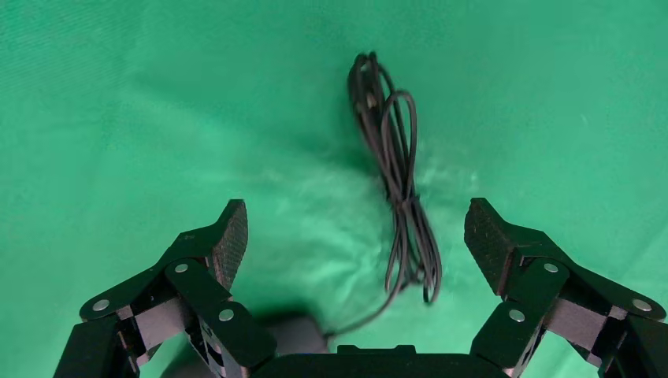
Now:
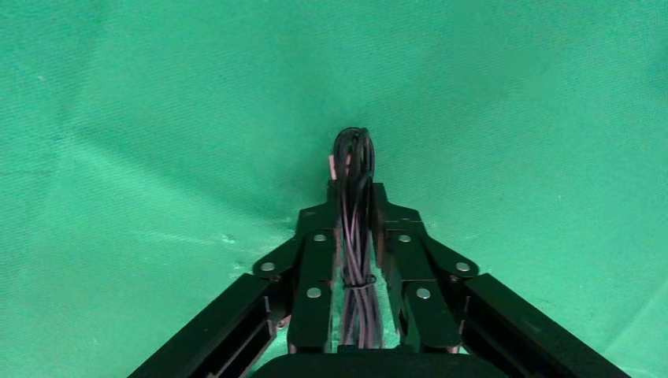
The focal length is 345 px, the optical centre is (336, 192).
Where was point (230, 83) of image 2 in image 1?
[271, 23]
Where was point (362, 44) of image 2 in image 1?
out of view
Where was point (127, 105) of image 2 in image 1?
[178, 50]
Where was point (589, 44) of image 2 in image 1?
out of view
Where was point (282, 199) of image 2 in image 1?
[323, 135]
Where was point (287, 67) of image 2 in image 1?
[322, 5]
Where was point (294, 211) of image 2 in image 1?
[334, 146]
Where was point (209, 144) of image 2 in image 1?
[254, 84]
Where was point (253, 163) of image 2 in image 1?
[295, 100]
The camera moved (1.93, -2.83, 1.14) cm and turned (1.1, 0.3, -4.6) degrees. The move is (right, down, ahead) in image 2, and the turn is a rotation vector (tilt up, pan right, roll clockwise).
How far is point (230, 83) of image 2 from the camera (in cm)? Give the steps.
Match in image 1: (271, 23)
Lens distortion: small
With the camera's turn undone = (271, 23) rotated by (-1.1, -0.3, 4.6) degrees = (283, 26)
Shift in y = 26 − 83 = -57 px
Pixels from centre = 26 − 192 = -166 px
Depth = (focal length × move down − pixels from centre × move ahead) / shift = (345 × (-2.83) − (-166) × 1.14) / (-57) = (-976.35 − (-189.24)) / (-57) = -787.11 / (-57) = 13.8 cm
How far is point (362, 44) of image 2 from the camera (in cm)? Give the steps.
Match in image 1: out of view, so can't triangulate
Depth ≈ 14.0 cm
